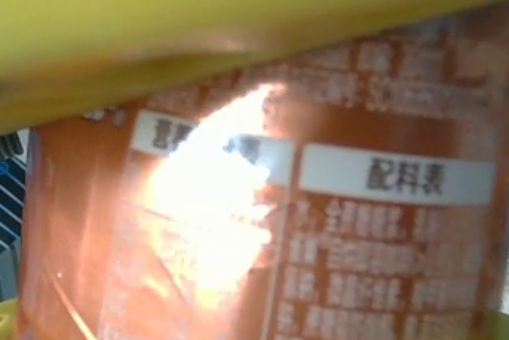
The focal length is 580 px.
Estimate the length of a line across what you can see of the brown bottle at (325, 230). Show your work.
Physical size ≈ 5.3 cm
Opposite edges: (24, 230), (508, 230)
Size in the image = 508 − 24 = 484 px
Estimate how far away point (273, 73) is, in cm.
5.1
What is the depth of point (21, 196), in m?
0.732
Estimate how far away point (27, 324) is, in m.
0.066
